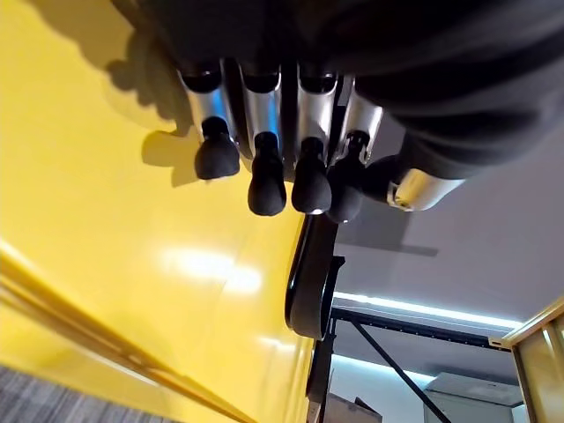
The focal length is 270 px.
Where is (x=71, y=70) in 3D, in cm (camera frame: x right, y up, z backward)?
(-5.4, 4.0, -6.8)

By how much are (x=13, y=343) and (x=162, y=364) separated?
6.2cm

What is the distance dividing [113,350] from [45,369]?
0.074 feet

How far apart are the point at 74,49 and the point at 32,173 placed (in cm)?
3.3

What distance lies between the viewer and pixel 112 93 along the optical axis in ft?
0.260

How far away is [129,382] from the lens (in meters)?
0.098

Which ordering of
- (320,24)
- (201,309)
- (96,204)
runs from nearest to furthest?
1. (320,24)
2. (96,204)
3. (201,309)

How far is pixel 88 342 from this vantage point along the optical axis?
82 millimetres

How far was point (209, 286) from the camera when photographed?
14.7 cm

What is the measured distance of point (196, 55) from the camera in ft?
0.251

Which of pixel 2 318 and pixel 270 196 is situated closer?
pixel 2 318

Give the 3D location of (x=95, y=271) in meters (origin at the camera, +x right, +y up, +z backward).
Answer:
(-0.057, -0.013, -0.082)

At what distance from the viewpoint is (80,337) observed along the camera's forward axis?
7.9cm

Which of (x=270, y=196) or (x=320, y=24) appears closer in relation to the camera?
(x=320, y=24)

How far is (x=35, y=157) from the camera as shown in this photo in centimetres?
6.3

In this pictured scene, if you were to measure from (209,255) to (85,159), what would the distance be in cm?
7.7

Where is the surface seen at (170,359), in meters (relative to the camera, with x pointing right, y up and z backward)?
(-0.051, -0.057, -0.121)

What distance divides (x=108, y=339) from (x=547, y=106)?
12.8cm

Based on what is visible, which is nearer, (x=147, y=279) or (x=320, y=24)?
(x=320, y=24)

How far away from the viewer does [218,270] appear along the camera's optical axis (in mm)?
155

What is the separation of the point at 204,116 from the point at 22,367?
0.289 feet

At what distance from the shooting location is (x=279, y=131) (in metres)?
0.105

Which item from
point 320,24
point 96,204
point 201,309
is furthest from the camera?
point 201,309
